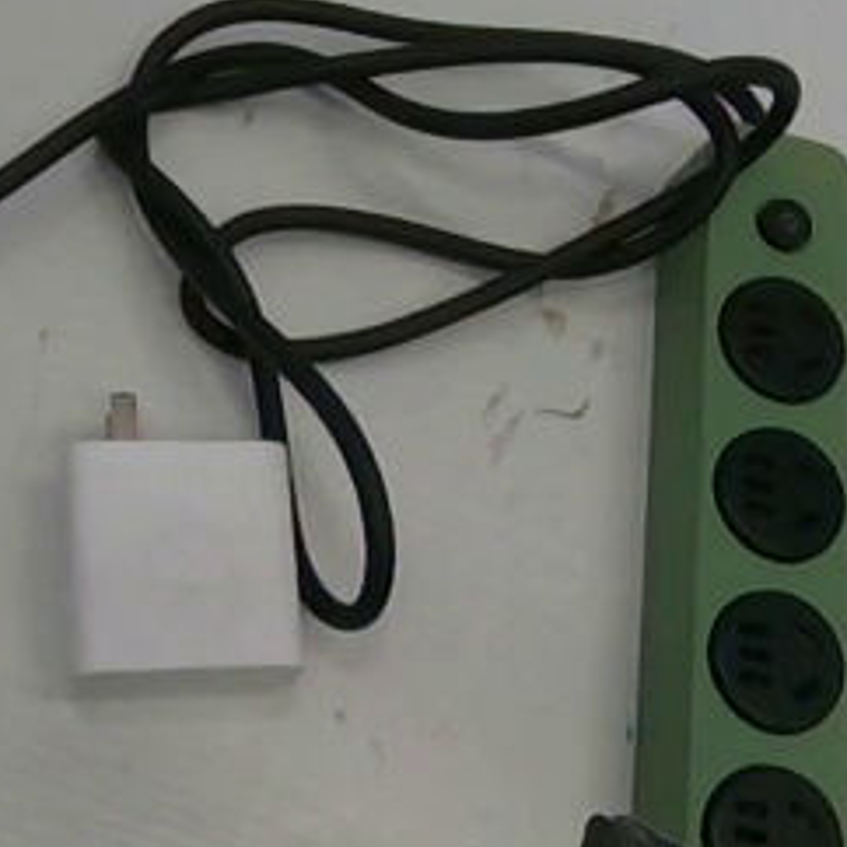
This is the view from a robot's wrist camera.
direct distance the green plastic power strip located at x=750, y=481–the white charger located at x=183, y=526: 15 cm.
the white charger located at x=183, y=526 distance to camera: 32 cm.
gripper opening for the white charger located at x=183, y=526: 5 cm.
